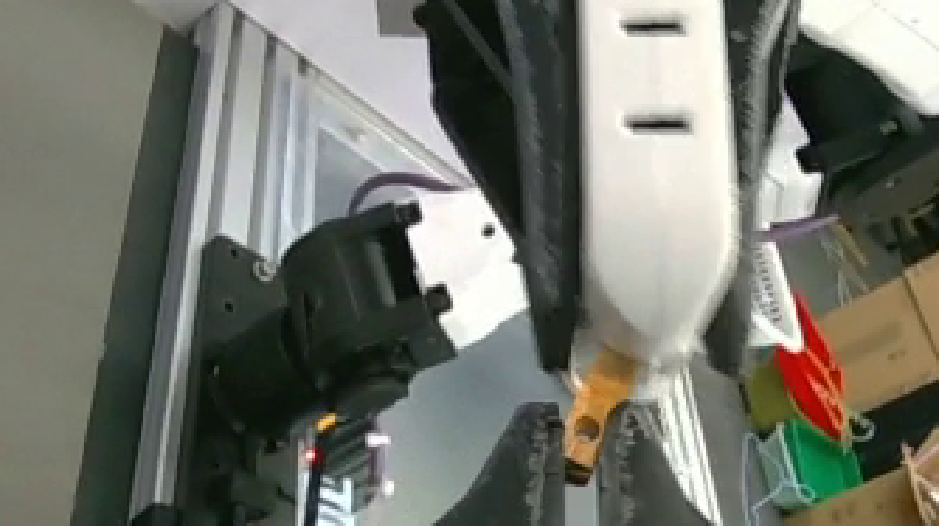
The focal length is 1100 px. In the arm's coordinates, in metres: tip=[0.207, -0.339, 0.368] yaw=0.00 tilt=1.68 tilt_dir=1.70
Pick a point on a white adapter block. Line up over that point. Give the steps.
White adapter block: pixel (656, 122)
Spot straight below the gripper: (581, 427)
Gap right in the picture ~ -0.029 m (measured in the arm's xy plane; from this camera angle, the point appears right of the landing spot)
Gap up in the picture ~ 0.005 m
Picture right, in the arm's axes = (cos(yaw), sin(yaw)) = (cos(0.00), sin(0.00)) = (1.000, 0.000)
Picture up, in the arm's axes = (-sin(yaw), cos(yaw)) = (0.000, 1.000)
Move = gap right * picture right + gap up * picture up = -0.029 * (1.000, 0.000) + 0.005 * (0.000, 1.000) = (-0.029, 0.005) m
New position = tip + move = (0.207, -0.339) + (-0.029, 0.005) = (0.178, -0.334) m
Length of the move = sqrt((-0.029)**2 + 0.005**2) = 0.029 m
Lined up before the move (within 0.02 m)? 0.029 >= 0.02, so no
